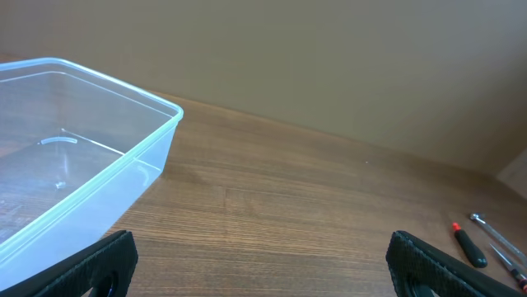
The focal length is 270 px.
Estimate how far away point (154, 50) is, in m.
0.524
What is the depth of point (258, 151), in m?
0.504
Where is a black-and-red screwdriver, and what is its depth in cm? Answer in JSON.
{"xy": [469, 244], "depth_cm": 45.5}
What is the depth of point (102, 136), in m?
0.366
